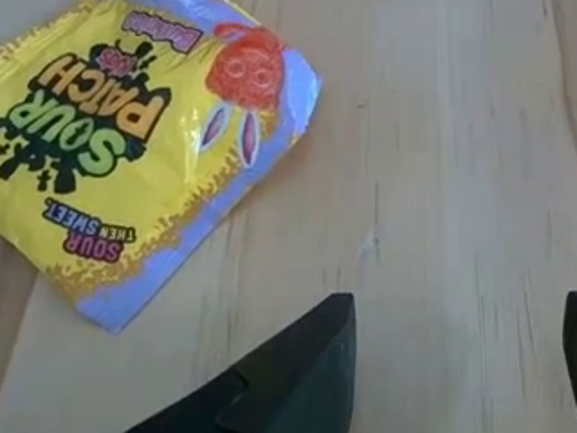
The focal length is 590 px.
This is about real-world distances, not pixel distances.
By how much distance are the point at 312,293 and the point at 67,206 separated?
54mm

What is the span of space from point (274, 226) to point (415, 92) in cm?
5.1

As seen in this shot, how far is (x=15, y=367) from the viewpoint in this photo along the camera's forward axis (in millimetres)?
129

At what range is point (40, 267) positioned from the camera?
0.134 metres

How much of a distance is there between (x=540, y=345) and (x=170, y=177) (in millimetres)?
86

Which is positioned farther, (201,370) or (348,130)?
(348,130)

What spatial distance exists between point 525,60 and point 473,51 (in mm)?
14

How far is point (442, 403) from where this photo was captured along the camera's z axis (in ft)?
0.369

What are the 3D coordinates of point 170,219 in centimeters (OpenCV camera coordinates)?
(-2.4, 0.1, 13.1)

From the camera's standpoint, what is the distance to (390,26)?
0.530 feet

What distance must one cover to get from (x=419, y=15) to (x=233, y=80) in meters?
0.061

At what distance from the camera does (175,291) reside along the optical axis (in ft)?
0.433

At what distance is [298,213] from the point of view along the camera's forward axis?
13.7 cm

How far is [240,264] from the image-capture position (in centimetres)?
13.3

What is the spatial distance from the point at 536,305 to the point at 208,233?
73mm

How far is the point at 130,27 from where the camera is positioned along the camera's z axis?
0.494 ft

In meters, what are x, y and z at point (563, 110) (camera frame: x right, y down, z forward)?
(0.071, -0.027, 0.141)

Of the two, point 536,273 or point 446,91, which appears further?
point 446,91

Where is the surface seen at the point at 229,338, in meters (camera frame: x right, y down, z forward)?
(-0.011, 0.025, 0.126)

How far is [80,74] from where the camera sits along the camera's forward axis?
149 mm

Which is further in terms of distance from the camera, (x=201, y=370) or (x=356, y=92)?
(x=356, y=92)
